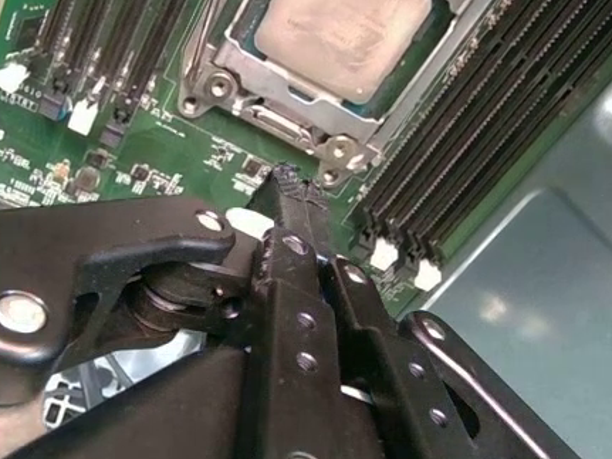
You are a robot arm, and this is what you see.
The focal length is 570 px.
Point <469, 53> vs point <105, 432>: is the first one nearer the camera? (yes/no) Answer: No
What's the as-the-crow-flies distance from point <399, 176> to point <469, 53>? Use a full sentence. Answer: Taking depth into account, point <399, 176> and point <469, 53> are 4.7 centimetres apart.
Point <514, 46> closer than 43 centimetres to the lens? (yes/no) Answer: Yes
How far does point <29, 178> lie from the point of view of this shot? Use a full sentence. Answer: Point <29, 178> sits 19.7 centimetres from the camera.
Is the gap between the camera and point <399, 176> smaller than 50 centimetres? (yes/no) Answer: Yes
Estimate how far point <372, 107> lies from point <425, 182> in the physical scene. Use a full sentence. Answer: The segment joining point <425, 182> and point <372, 107> has a length of 3.7 centimetres.
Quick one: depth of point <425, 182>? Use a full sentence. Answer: The z-distance from the camera to point <425, 182> is 21.0 centimetres.
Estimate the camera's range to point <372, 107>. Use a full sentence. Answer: By my estimate, point <372, 107> is 19.1 centimetres from the camera.
